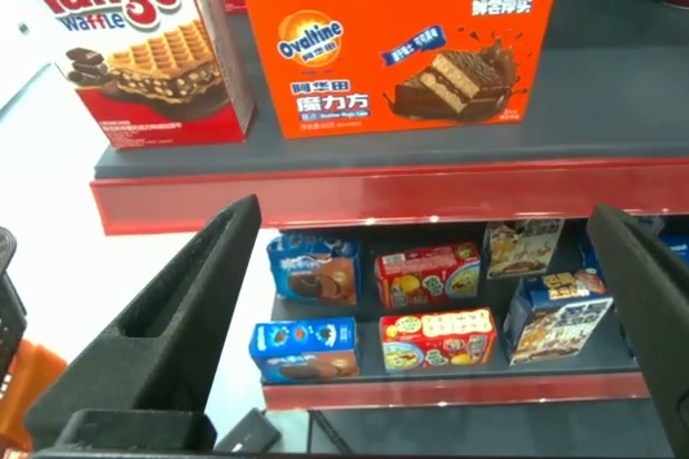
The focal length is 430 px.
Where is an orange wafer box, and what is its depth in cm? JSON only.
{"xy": [397, 65], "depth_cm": 26.6}
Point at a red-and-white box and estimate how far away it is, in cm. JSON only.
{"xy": [150, 65], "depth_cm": 25.8}
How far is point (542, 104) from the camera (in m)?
0.328
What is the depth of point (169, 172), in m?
0.299
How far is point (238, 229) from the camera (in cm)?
11.0
